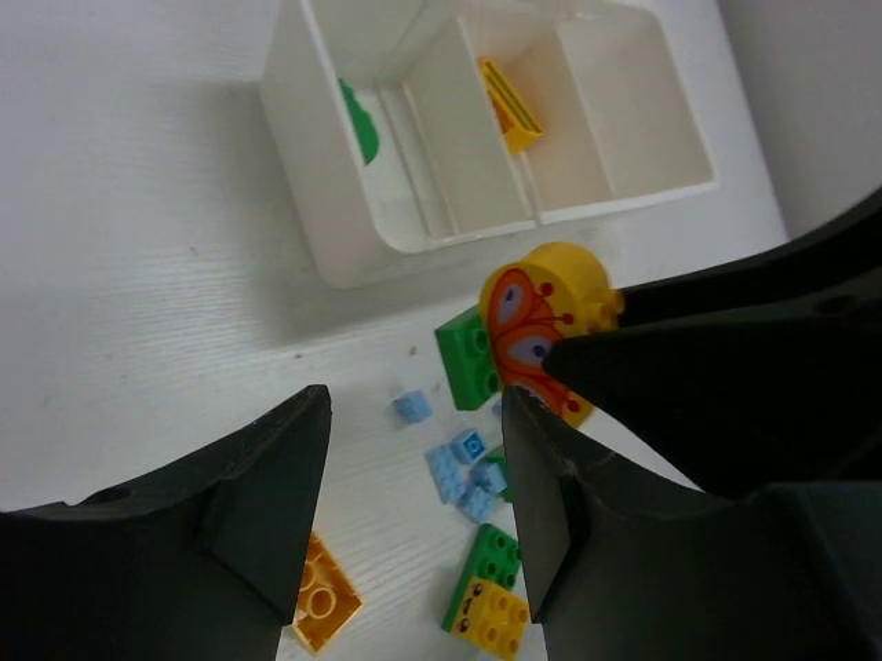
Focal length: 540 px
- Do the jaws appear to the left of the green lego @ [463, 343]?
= Yes.
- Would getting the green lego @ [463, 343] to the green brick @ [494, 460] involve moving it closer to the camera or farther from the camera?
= farther
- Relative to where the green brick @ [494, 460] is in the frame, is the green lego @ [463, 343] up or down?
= up
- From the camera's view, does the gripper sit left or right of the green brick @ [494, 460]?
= left
